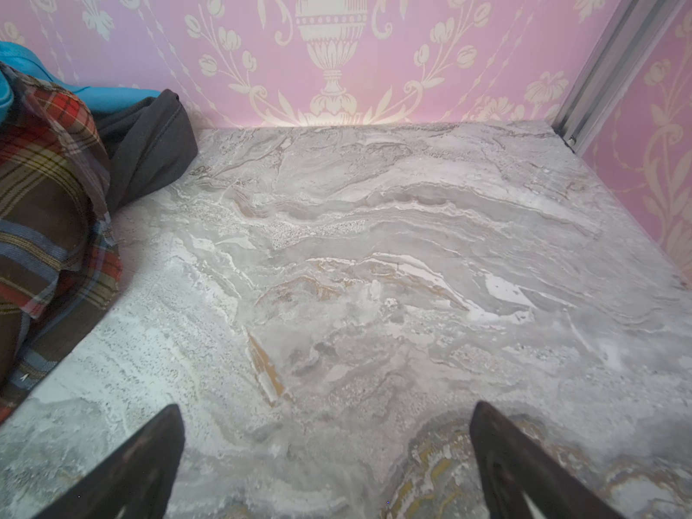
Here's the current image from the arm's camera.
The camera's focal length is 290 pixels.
- If each half of the frame held a separate inventory, which half's inventory, right or left, would be missing the plaid cloth seen at column 15, row 265? Return JSON.
- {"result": "right"}
- In a selfie-style mirrored version of this photo, is the plaid cloth seen at column 15, row 265 on the right side? Return JSON.
- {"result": "yes"}
